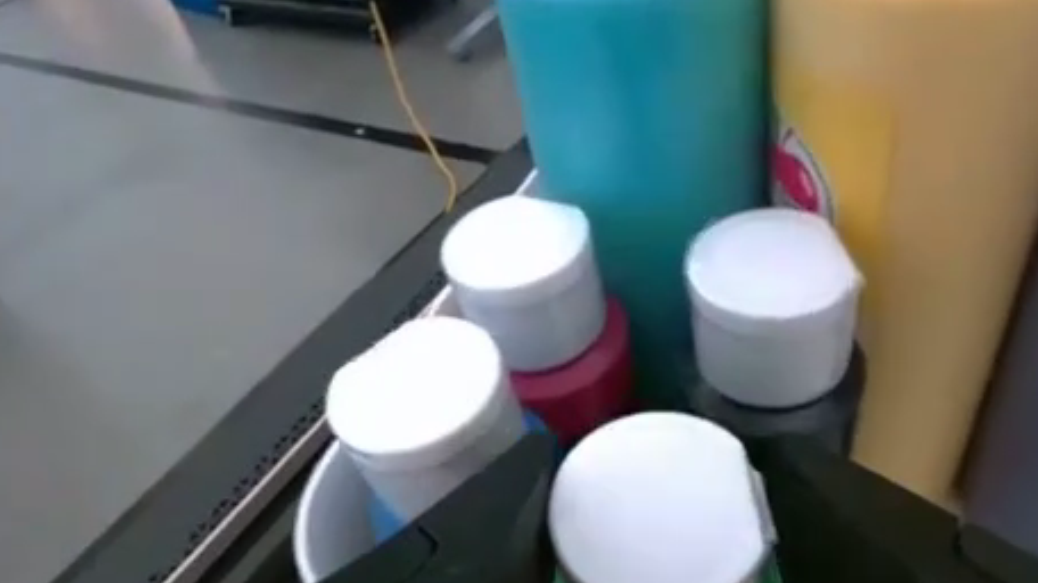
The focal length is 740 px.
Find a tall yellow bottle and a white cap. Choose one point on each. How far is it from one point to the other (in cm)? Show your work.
Tall yellow bottle: pixel (941, 17), depth ~ 9.8 cm
White cap: pixel (419, 390), depth ~ 10.3 cm
Offset in the image plane ~ 8.7 cm
Depth offset = 10.3 - 9.8 = 0.5 cm
Total distance = sqrt(offset in the image plane**2 + depth offset**2) = sqrt(8.7**2 + 0.5**2) = 8.7 cm
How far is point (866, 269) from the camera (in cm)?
13.0
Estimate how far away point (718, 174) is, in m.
0.129
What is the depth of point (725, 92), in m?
0.121
